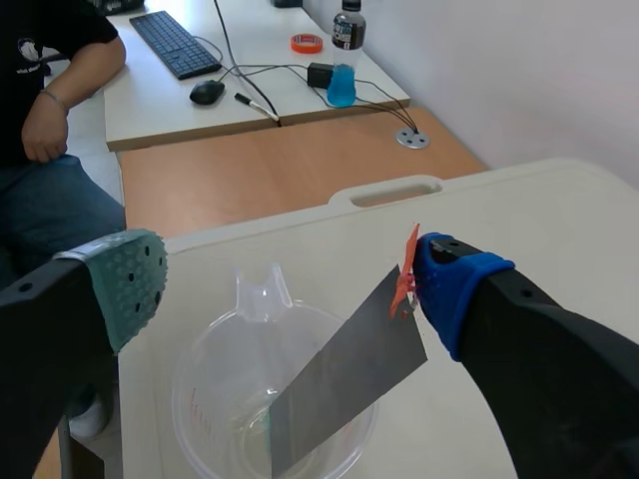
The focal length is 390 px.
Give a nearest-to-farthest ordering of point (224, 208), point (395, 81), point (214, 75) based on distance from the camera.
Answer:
point (224, 208) < point (214, 75) < point (395, 81)

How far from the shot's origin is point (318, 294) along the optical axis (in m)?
0.315

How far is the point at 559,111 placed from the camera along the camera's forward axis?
63.8 cm

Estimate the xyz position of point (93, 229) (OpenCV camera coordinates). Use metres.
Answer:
(-0.527, -0.019, 0.878)

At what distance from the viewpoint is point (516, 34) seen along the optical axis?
674 millimetres

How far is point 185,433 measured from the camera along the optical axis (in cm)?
17.2

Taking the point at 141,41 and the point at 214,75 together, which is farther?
the point at 141,41

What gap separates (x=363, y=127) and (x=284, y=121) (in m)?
0.178

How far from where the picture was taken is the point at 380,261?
342 millimetres

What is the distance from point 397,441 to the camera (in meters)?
0.247

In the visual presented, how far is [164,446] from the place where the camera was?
23.5 cm

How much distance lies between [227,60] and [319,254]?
857mm

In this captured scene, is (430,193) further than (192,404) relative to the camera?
Yes

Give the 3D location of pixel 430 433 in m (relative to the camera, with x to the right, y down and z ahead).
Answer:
(0.068, 0.128, 0.252)

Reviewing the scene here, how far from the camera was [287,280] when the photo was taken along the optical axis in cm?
32.1

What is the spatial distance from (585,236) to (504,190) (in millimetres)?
89

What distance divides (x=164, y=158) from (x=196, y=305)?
21.37 inches
